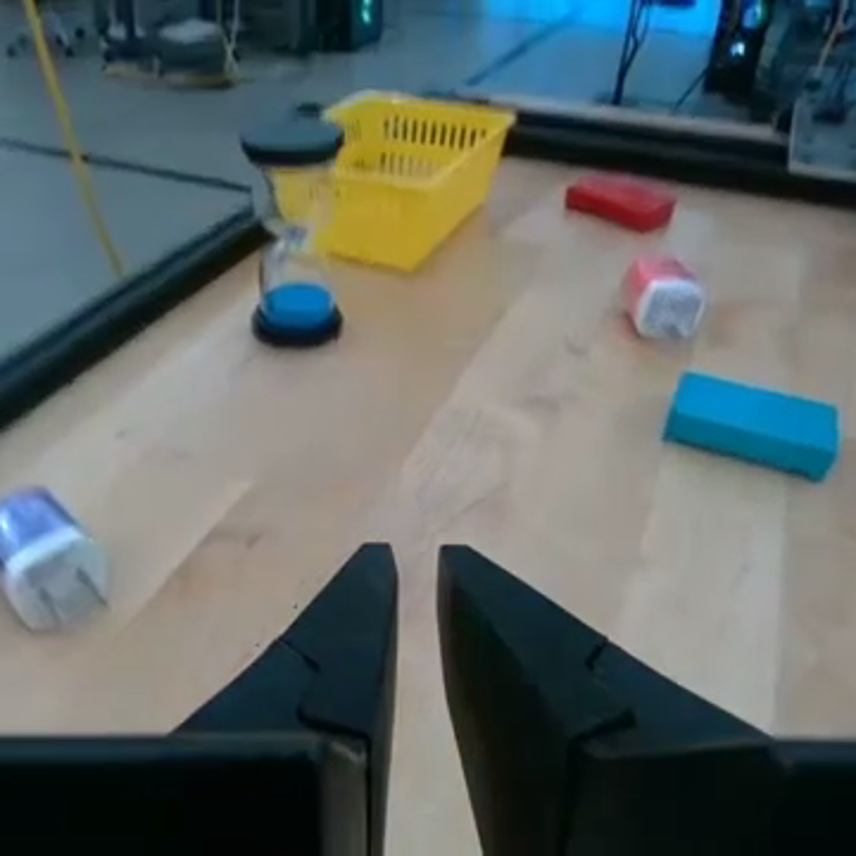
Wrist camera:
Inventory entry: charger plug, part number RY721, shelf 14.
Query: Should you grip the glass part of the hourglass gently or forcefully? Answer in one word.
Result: Gently
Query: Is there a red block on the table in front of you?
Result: Yes, there is a red block on the table.
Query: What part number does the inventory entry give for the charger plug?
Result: The part number for the charger plug is RY721.
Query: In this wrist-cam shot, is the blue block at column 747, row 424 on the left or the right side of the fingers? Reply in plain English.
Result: From the hand's current position, the blue block at column 747, row 424 is to the right.
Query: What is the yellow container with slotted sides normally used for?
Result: It is normally used for holding and carrying small items.
